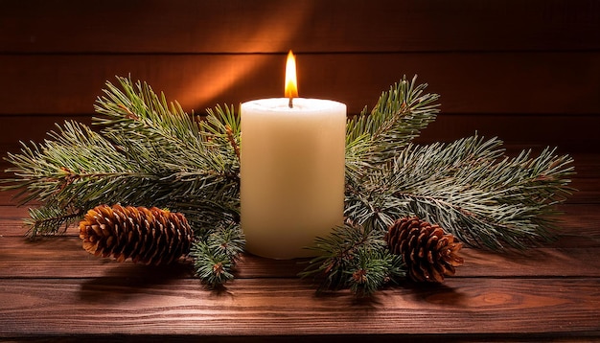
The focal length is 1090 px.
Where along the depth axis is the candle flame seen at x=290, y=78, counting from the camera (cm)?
Approximately 74.6 cm

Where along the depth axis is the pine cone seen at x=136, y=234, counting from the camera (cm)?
Approximately 71.8 cm

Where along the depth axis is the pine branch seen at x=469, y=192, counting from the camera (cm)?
Approximately 80.1 cm

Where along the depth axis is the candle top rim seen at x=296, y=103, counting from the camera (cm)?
Approximately 75.6 cm

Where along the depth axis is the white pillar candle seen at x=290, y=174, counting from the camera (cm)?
Approximately 73.5 cm

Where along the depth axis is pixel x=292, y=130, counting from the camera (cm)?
Approximately 72.9 cm

